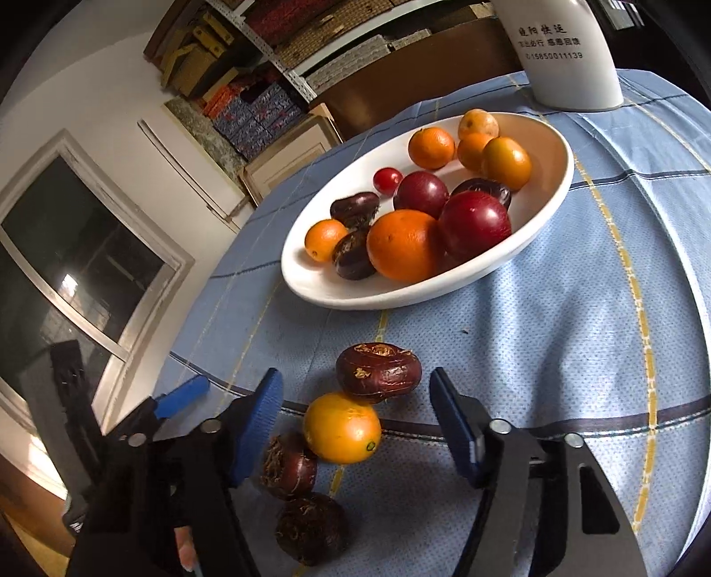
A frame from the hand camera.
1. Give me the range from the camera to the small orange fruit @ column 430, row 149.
~215 mm.
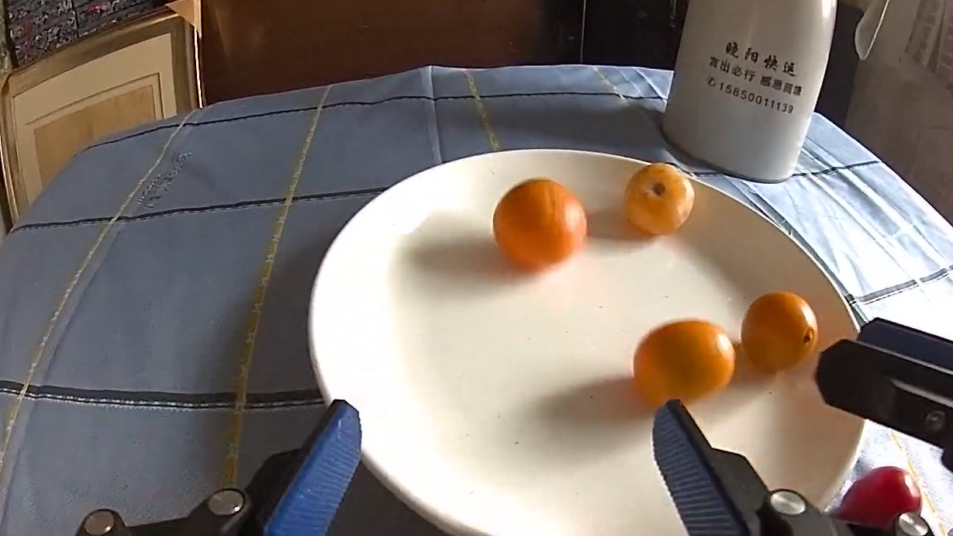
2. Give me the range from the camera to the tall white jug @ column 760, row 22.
~293 mm.
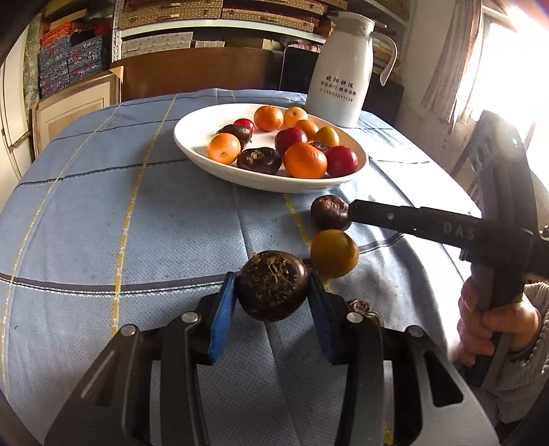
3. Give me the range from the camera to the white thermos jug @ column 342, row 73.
~349 mm.
